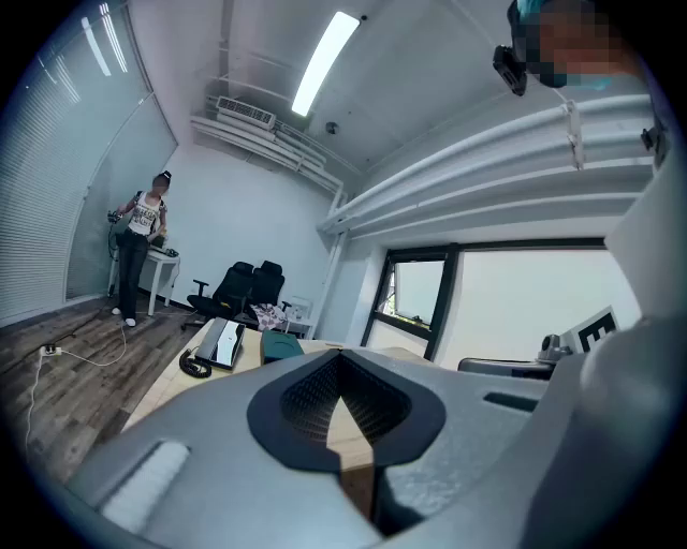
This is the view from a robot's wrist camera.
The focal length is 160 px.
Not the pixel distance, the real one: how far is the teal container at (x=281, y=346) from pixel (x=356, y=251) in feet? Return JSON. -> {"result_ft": 6.8}
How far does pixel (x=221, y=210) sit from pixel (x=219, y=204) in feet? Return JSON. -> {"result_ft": 0.4}
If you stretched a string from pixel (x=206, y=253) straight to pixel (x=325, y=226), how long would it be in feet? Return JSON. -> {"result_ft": 6.5}
